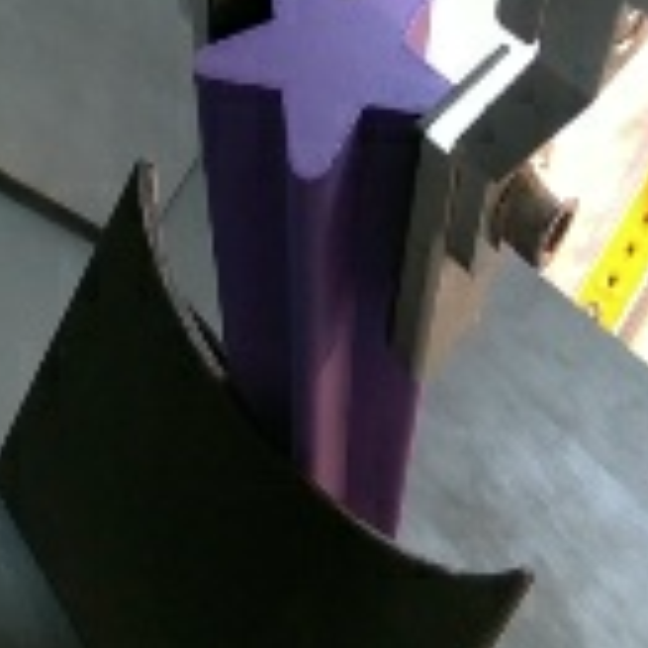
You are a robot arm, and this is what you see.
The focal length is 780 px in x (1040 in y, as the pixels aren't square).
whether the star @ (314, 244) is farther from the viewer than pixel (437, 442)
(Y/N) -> N
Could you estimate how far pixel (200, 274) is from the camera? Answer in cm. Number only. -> 49
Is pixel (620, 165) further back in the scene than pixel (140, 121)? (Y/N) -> Y
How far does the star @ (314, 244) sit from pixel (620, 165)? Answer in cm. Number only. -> 53
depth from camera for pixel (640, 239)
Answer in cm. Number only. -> 55
